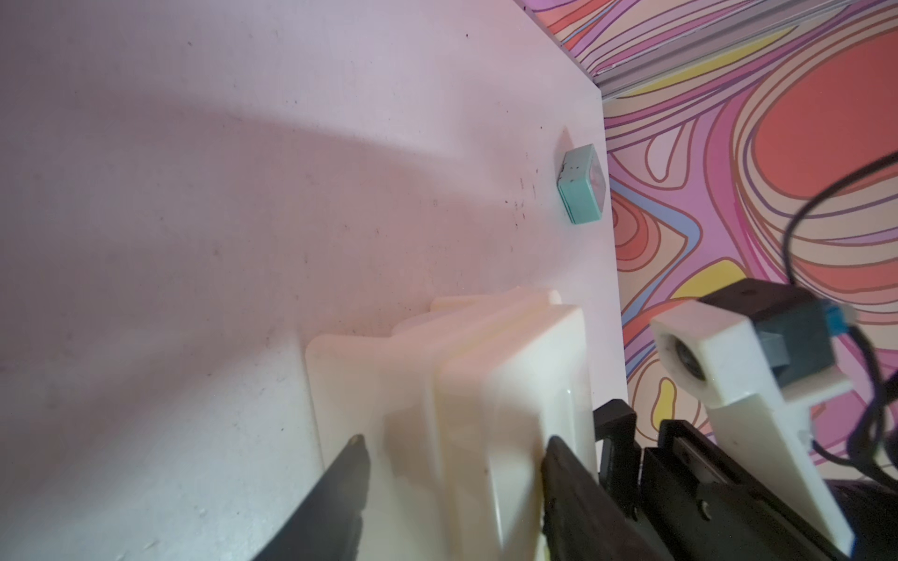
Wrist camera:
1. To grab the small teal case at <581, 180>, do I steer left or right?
right
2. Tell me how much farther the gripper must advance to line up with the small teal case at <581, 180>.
264 mm
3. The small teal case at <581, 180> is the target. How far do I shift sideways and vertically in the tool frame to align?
right 134 mm, up 25 mm
